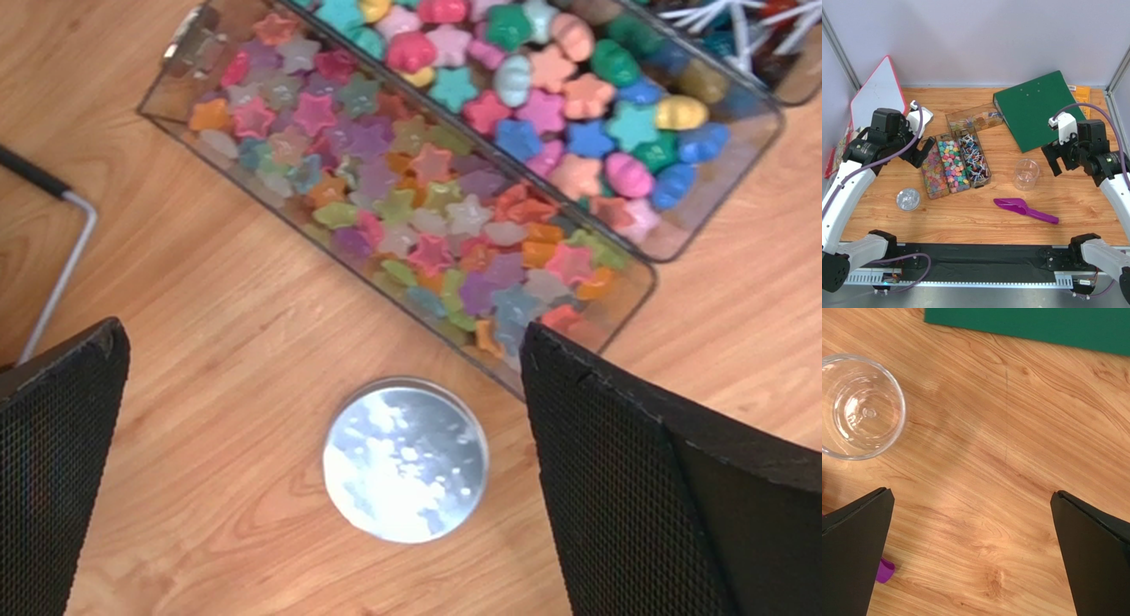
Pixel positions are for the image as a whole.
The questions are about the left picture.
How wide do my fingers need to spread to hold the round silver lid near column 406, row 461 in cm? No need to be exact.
9
